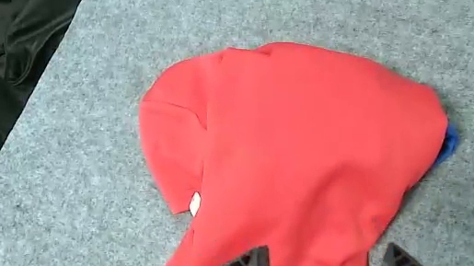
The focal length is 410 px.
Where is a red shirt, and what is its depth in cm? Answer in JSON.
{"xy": [295, 167], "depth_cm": 26.1}
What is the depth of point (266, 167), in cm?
26.3
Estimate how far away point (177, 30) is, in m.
0.365
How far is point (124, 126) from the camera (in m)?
0.361
